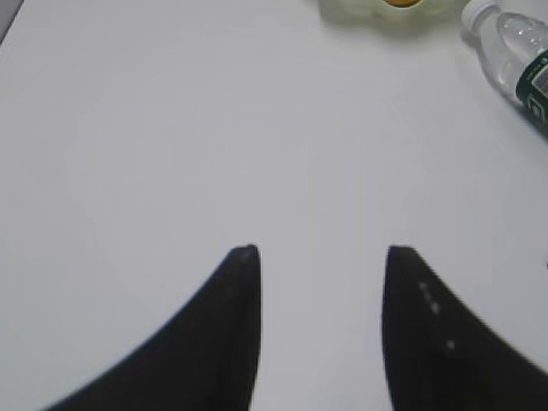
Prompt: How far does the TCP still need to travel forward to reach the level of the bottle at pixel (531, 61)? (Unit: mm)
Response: To be level with the bottle at pixel (531, 61), the gripper must still advance 331 millimetres.

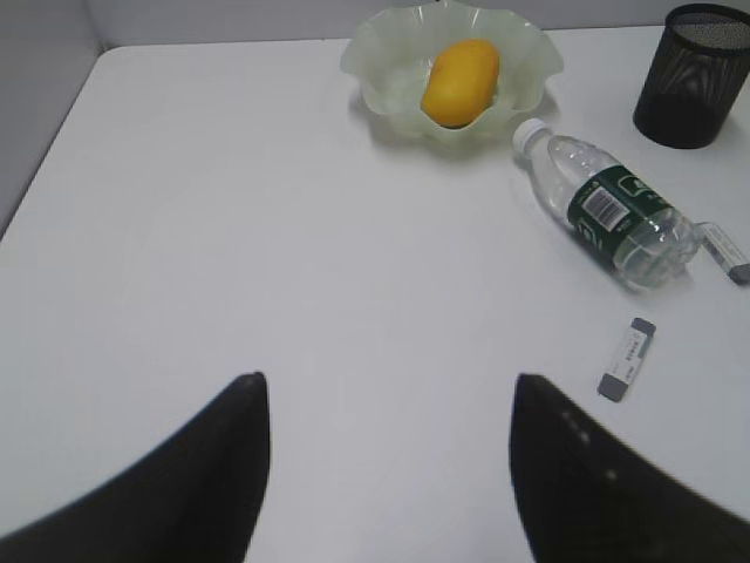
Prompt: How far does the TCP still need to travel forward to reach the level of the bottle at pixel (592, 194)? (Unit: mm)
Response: To be level with the bottle at pixel (592, 194), the gripper must still advance 326 millimetres.

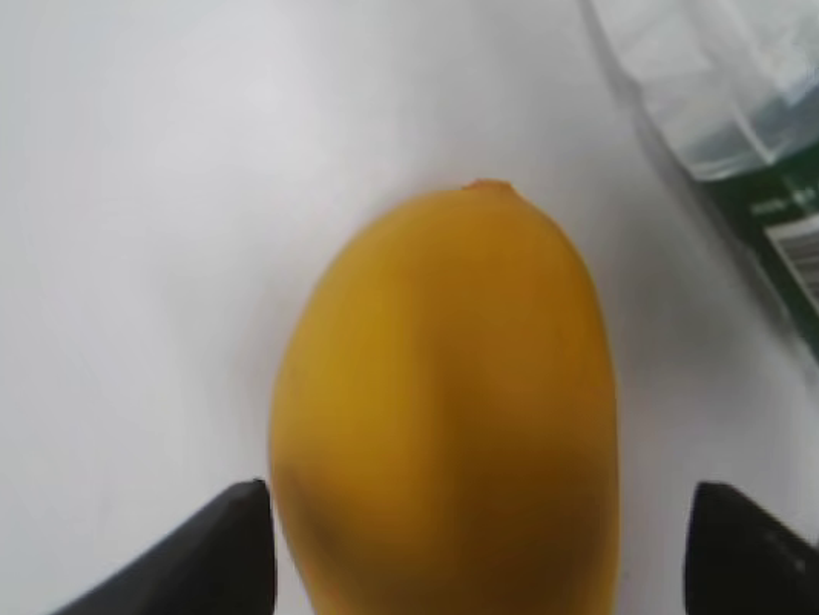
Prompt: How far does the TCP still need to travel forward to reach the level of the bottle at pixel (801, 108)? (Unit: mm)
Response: To be level with the bottle at pixel (801, 108), the gripper must still advance 18 millimetres.

